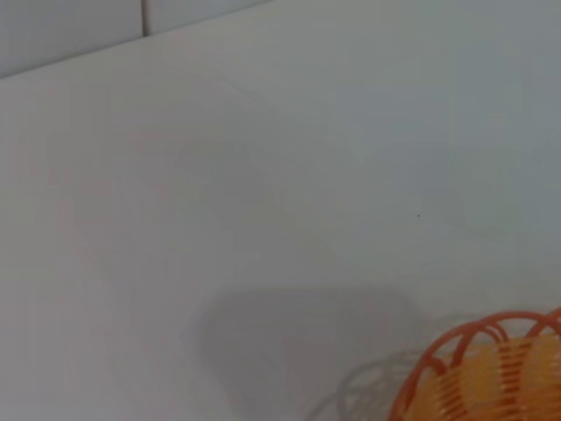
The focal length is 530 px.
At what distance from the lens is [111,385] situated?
220 millimetres

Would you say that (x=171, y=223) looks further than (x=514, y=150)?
No

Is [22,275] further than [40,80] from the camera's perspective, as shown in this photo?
No

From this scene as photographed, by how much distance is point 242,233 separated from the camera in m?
0.27

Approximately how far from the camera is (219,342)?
237 millimetres

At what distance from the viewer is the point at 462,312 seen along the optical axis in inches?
10.30

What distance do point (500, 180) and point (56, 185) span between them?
0.25 metres

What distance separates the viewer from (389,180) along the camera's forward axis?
31.1 centimetres

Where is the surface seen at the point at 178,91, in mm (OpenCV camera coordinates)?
(-60, -76, 335)

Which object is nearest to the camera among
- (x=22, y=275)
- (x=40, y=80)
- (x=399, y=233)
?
(x=22, y=275)

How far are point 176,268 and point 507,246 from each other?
176mm

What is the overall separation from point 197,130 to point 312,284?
0.392ft

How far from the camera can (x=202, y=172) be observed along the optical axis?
11.68 inches

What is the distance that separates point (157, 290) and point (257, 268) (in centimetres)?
4.9

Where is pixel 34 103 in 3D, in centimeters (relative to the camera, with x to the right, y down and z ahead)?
(-13.9, -6.3, 31.2)

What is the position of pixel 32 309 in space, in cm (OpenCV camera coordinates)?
(-10.6, 4.2, 23.6)

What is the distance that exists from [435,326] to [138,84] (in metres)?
0.22

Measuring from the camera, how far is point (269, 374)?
0.23 metres

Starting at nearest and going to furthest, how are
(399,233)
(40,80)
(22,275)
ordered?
(22,275), (399,233), (40,80)

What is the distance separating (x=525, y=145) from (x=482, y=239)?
9.1cm

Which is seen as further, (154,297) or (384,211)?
(384,211)

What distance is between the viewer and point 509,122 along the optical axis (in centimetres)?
35.7

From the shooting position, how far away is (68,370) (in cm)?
22.1
